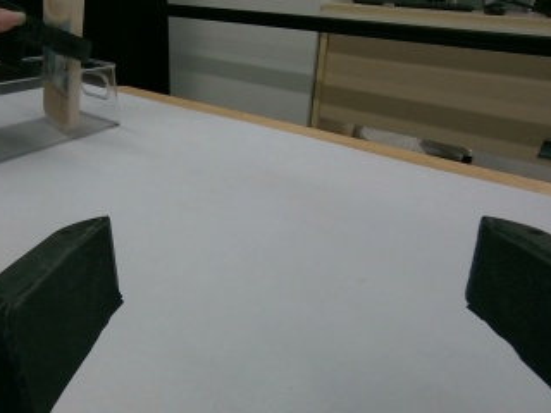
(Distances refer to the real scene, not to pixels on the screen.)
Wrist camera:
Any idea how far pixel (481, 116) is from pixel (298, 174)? 46.3 in.
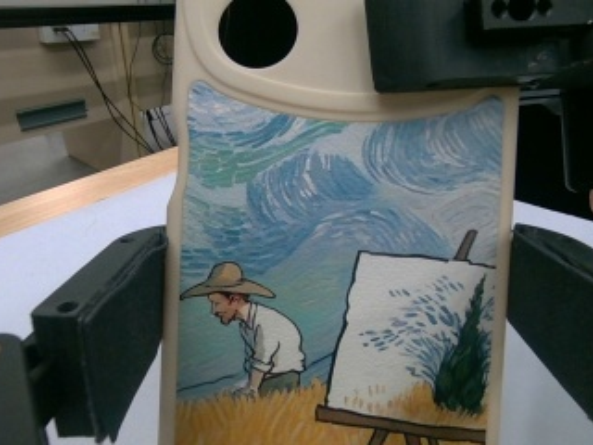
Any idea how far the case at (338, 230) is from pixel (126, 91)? 61.5 in.
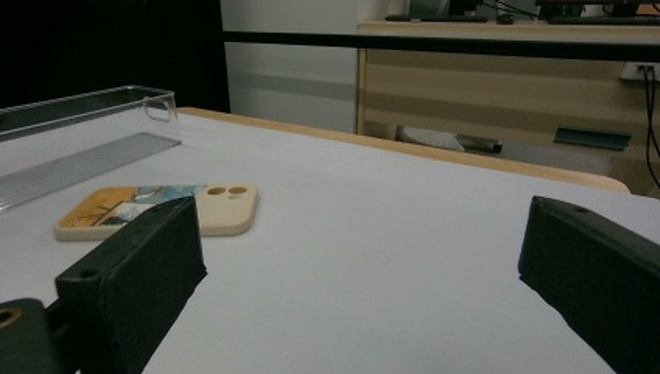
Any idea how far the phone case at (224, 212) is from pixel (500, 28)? 50.2 in.
